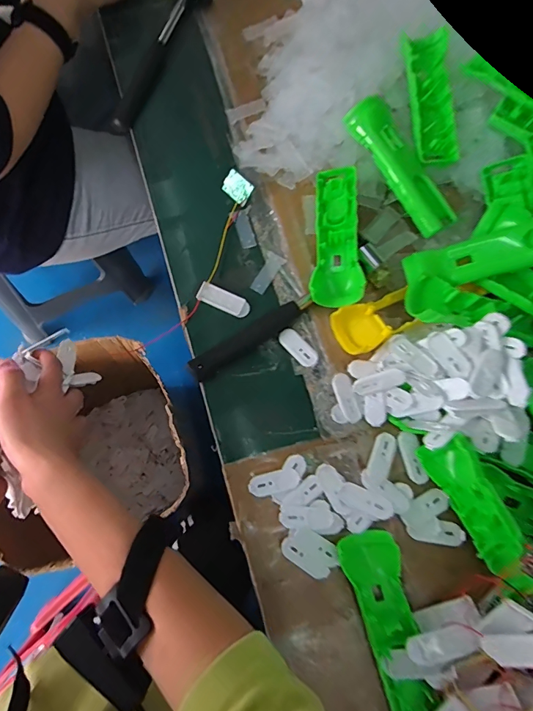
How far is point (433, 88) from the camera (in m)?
0.46
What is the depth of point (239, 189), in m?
0.48
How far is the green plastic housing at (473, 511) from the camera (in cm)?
35.3
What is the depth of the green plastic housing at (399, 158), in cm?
45.2
